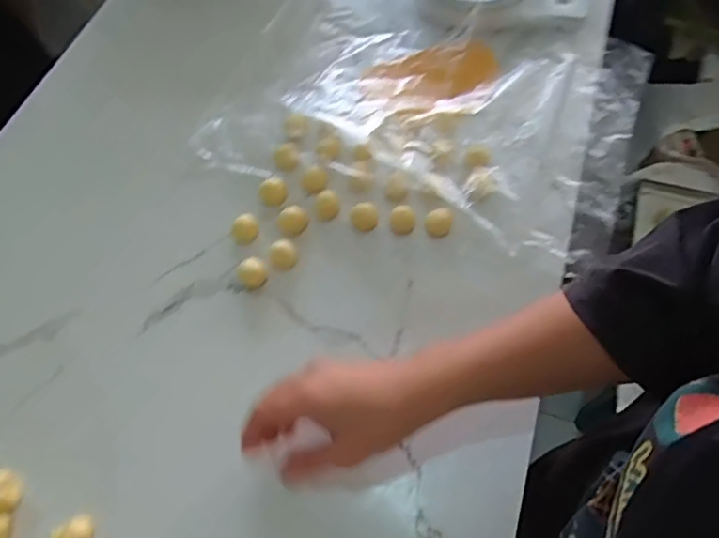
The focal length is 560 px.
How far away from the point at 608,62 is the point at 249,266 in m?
0.44

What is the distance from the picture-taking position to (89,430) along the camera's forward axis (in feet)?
1.54

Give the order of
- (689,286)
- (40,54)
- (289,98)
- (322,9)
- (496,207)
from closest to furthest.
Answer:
(689,286) → (496,207) → (289,98) → (322,9) → (40,54)

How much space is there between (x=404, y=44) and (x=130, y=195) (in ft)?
1.11

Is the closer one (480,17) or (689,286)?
(689,286)

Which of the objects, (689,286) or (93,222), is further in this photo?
(93,222)

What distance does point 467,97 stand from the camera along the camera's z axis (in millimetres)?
570

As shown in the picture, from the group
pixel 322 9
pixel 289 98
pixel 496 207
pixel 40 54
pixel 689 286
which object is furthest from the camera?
pixel 40 54

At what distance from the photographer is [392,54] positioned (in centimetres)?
61.7

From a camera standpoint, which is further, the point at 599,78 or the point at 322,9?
the point at 322,9

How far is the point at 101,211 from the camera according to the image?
545 millimetres

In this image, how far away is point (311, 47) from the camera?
2.091 feet

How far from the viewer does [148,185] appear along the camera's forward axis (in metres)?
0.56

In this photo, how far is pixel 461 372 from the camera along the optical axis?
37.1 centimetres

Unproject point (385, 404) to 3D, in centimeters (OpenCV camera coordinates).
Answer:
(1.7, 8.8, 36.4)

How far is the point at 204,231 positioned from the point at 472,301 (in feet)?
0.85

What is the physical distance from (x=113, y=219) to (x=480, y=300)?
0.36 metres

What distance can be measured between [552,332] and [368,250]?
20.2cm

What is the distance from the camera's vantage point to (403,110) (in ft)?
1.84

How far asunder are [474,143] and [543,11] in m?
0.21

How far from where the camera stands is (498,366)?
1.219ft

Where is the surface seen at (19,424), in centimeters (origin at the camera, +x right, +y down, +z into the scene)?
(-27.0, 12.4, 44.4)

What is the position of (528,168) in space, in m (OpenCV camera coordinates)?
(0.159, -0.094, 0.523)
